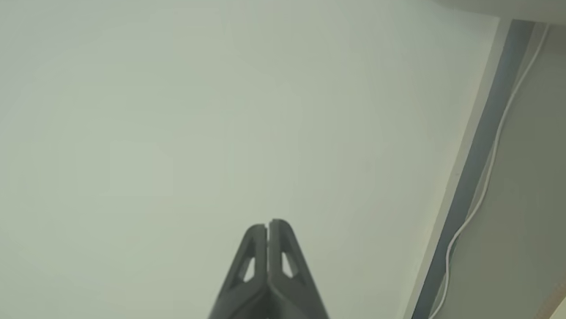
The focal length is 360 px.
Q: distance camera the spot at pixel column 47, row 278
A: I'd say 26.5 in.
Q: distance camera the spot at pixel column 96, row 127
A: I'd say 23.4 in.
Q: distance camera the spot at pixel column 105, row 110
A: I'd say 23.2 in.
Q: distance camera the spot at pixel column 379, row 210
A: I'd say 29.9 in.
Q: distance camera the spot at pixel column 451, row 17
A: I'd say 25.5 in.
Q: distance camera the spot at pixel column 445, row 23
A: I'd say 25.6 in.
